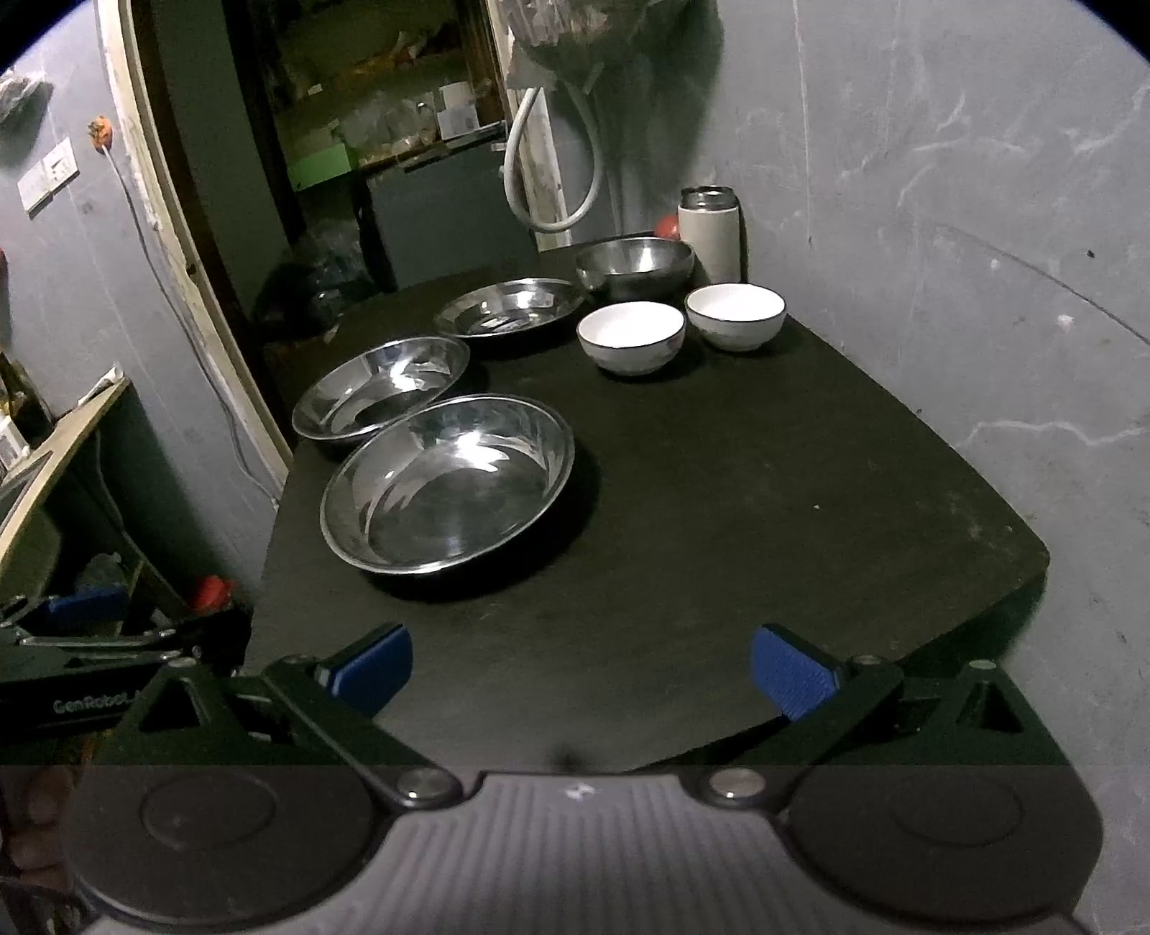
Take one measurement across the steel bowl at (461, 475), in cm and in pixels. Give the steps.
Physical size ≈ 16.4 cm
Edge pixels: (325, 537), (570, 431)
Size in the image = √((570 − 325)² + (537 − 431)²) = 267 px
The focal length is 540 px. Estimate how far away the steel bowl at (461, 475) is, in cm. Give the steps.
Depth = focal length × physical size / size in the image = 540 × 16.4 / 267 = 33.2 cm
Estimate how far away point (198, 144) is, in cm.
123.9
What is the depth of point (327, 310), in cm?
161.7
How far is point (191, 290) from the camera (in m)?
0.785
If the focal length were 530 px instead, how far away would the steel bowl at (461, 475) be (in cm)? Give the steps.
Depth = focal length × physical size / size in the image = 530 × 16.4 / 267 = 32.6 cm
